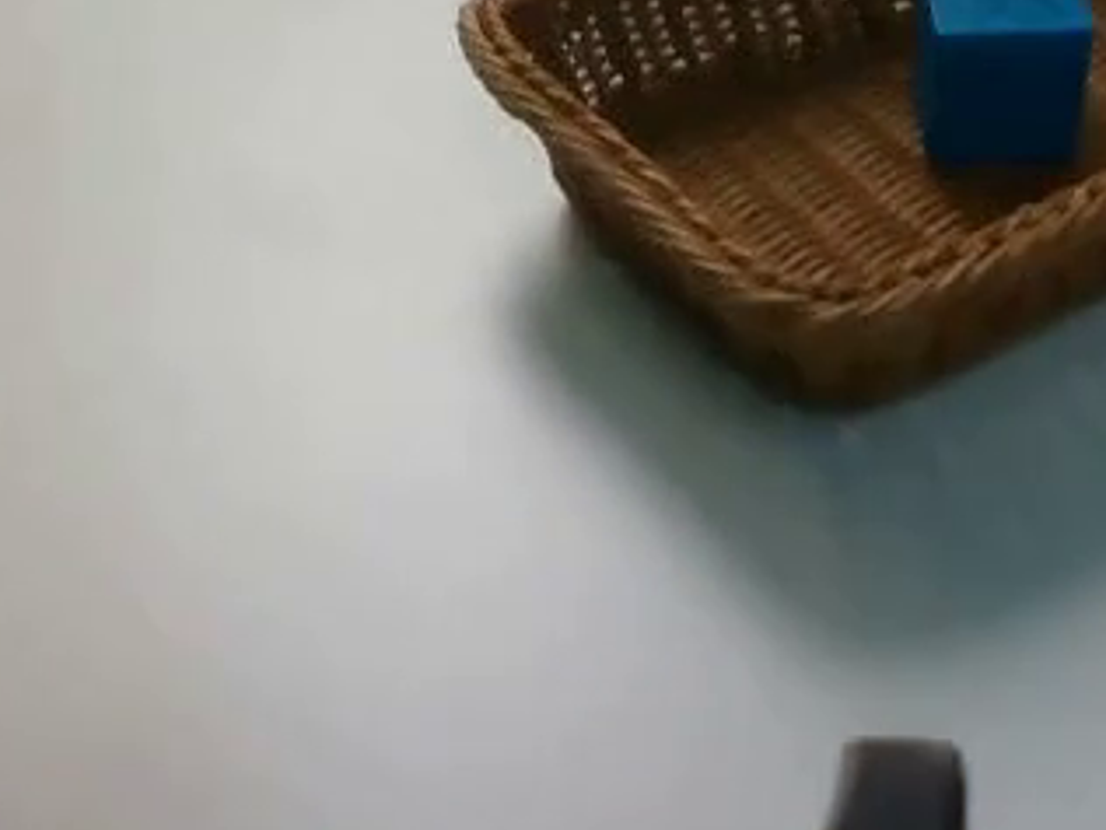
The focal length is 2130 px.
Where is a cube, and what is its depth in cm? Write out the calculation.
Pixel: (1006, 47)
Opposite edges: (918, 59), (1090, 59)
Size in the image = 1090 − 918 = 172 px
Real size ≈ 5.4 cm
Depth = focal length × real size ÷ size in the image = 2130 × 5.4 ÷ 172 = 66.9 cm
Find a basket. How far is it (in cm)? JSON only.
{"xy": [775, 299], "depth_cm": 54.6}
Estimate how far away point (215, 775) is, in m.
0.508
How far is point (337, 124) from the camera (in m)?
0.704
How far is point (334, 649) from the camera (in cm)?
53.9
